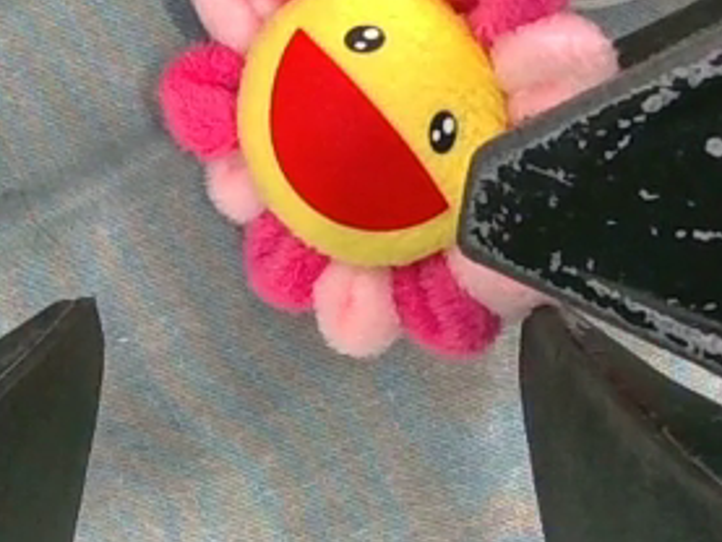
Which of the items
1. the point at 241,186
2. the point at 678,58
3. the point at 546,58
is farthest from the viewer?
the point at 241,186

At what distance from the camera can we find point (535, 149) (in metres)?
0.097

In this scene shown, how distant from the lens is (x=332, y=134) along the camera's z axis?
131 mm

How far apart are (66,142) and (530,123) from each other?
8.5 cm

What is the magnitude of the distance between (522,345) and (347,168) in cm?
4.0

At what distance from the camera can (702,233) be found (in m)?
0.092

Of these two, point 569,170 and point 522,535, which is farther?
point 522,535

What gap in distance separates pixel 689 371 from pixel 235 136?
7.8 centimetres

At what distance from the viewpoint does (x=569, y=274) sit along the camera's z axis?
0.100 meters

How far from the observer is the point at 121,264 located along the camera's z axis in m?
0.159

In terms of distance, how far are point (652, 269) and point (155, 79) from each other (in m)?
0.090

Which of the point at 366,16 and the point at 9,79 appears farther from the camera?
the point at 9,79

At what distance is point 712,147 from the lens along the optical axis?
3.46 inches

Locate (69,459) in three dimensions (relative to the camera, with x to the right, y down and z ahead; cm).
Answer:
(-3.8, 2.4, 13.2)

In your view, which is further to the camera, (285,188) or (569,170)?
(285,188)

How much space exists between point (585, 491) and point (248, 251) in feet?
0.202

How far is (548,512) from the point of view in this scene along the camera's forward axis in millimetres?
134

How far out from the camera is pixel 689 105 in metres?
0.088

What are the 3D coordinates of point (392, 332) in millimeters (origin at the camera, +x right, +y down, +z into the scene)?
(4, 9, 147)

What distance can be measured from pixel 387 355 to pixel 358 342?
18 mm

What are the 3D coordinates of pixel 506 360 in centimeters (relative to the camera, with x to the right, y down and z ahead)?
(2.3, 1.4, 16.5)

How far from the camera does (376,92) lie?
0.127 metres

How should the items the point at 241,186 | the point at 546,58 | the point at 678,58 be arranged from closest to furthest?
the point at 678,58 < the point at 546,58 < the point at 241,186
